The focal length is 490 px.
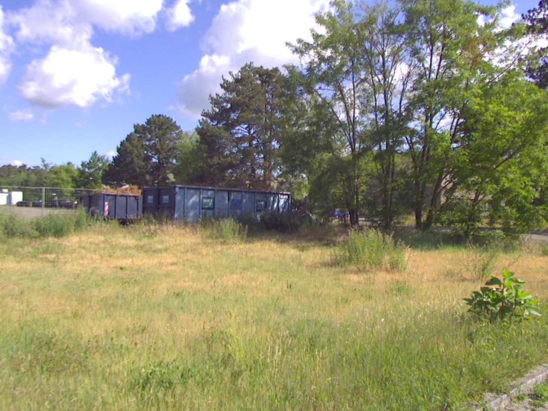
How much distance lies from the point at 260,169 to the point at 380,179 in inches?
1505

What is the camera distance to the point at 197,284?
8.54 meters

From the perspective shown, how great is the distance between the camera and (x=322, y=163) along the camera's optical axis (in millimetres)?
21653

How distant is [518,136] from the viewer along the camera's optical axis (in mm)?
17175

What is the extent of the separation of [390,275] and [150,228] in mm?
8875

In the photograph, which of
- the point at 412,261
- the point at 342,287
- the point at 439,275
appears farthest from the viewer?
the point at 412,261

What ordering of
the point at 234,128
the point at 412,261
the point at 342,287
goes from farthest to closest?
the point at 234,128, the point at 412,261, the point at 342,287

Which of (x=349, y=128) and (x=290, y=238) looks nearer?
(x=290, y=238)

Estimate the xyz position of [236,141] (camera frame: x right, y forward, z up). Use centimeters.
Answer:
(-490, 6397, 812)

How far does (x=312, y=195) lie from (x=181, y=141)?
184ft

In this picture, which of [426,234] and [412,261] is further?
[426,234]

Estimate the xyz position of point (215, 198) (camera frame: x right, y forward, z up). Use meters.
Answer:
(-2.42, 20.02, 0.30)

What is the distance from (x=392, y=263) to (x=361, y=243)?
2.77 feet

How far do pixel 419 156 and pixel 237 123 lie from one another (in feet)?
125

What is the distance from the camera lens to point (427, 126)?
689 inches

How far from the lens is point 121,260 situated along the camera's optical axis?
11508 millimetres

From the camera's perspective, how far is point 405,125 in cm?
1713

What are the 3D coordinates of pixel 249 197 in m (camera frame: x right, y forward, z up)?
(-1.09, 21.38, 0.35)

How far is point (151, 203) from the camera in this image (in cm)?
1982

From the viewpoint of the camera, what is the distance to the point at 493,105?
51.6 ft

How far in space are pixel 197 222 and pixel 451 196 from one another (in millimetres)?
9378

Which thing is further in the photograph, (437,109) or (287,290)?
(437,109)

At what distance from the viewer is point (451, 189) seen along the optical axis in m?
18.0
